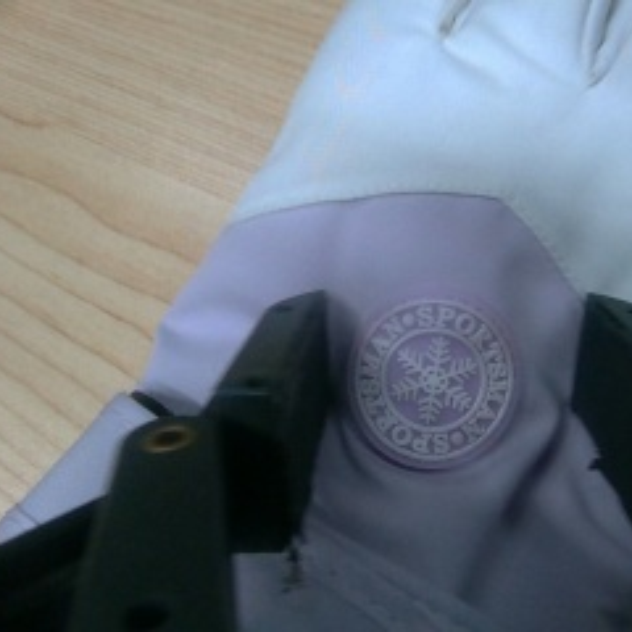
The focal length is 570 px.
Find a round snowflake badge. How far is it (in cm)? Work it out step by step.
Pixel: (433, 383)
Edge pixels: (431, 301), (431, 470)
Span in the image = 470 − 301 = 169 px
Actual span ≈ 2.8 cm
Distance = focal length × actual span / span in the image = 570 × 2.8 / 169 = 9.4 cm
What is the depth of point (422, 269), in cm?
10.3
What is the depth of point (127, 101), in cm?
16.1
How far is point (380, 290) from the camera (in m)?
0.10
